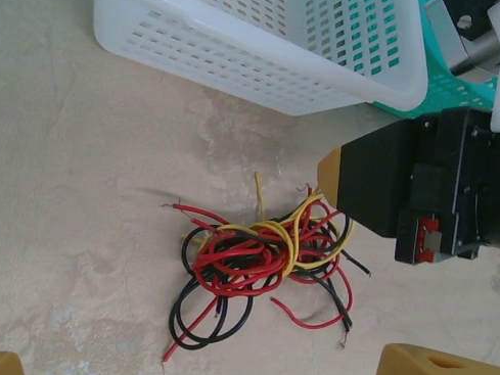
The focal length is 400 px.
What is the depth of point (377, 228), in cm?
20.6
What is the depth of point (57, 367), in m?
0.230
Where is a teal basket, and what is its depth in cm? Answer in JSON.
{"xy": [448, 91], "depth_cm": 35.8}
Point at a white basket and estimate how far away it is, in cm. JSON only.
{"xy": [310, 55], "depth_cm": 23.4}
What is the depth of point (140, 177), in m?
0.283
